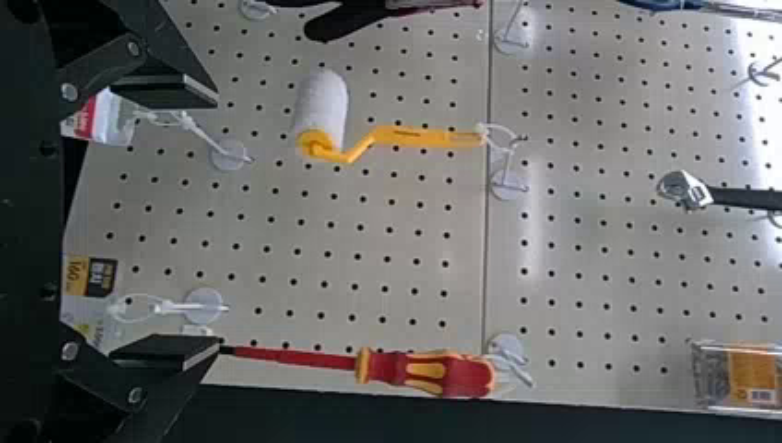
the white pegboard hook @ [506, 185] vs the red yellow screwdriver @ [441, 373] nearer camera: The red yellow screwdriver.
